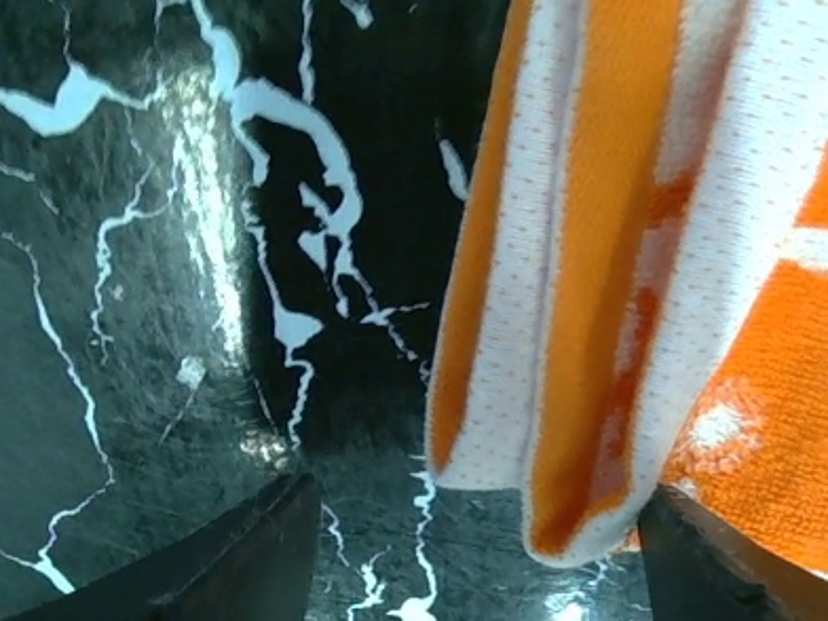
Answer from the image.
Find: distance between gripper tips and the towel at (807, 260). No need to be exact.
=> 3 inches away.
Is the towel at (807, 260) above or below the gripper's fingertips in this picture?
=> In the picture, the towel at (807, 260) is above the gripper's fingertips.
